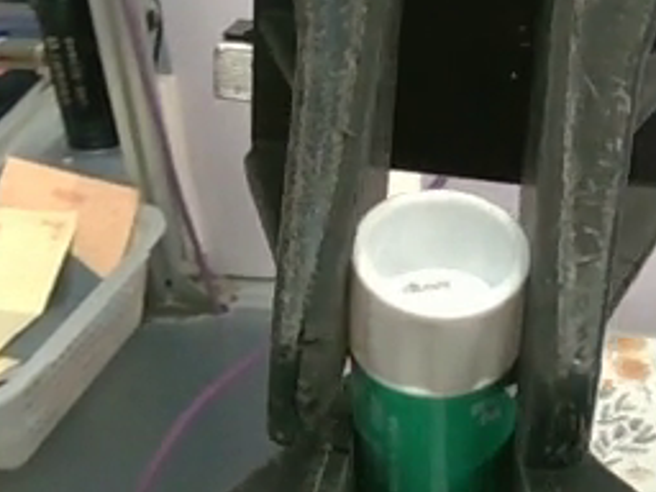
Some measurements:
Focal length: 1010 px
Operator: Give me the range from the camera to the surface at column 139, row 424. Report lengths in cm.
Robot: 82.2 cm
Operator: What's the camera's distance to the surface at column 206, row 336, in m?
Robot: 0.906 m
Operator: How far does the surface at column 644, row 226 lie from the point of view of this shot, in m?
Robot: 0.149 m
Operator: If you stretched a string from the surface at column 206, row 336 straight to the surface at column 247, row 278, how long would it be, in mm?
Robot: 89 mm
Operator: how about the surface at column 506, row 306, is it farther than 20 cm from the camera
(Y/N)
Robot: N
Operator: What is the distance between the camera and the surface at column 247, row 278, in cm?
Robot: 97.3 cm
